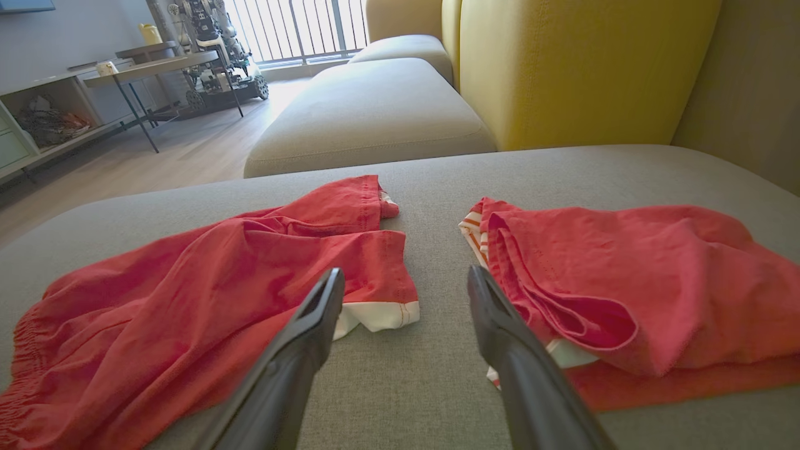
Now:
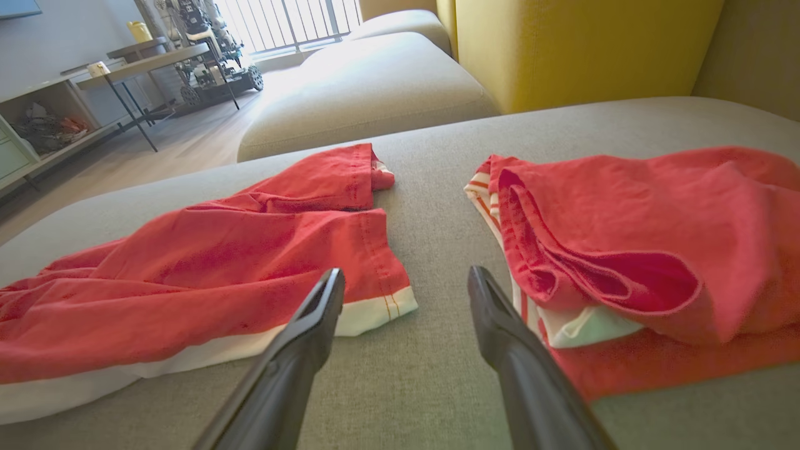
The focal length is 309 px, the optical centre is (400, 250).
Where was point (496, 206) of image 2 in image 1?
[485, 244]
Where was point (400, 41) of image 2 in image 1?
[405, 68]
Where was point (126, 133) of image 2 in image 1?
[128, 131]
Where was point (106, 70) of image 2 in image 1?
[115, 70]
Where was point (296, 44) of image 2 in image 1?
[303, 56]
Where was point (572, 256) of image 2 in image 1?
[544, 295]
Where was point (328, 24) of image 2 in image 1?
[336, 40]
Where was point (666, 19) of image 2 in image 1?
[650, 74]
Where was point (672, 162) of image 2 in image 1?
[638, 216]
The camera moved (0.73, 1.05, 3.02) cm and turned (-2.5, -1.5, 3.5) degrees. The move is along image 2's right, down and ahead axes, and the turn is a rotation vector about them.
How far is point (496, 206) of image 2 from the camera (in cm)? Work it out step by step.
Same point in image 1: (485, 244)
Lens distortion: small
Corrected for the turn = (485, 244) rotated by (2.5, 1.5, -3.5) degrees = (493, 225)
Shift in y = 225 − 206 = 19 px
Pixels from centre = 225 − 250 = -25 px
Depth = (focal length × move down − pixels from centre × move ahead) ÷ shift = (309 × 1.05 − (-25) × 3.02) ÷ 19 = (324.45 − (-75.5)) ÷ 19 = 399.95 ÷ 19 = 21.1 cm
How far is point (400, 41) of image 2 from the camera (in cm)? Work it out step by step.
Same point in image 1: (405, 68)
Lens distortion: small
Corrected for the turn = (405, 68) rotated by (2.5, 1.5, -3.5) degrees = (401, 49)
Shift in y = 49 − 41 = 8 px, too small to triangulate
Estimated depth ≈ 118.4 cm
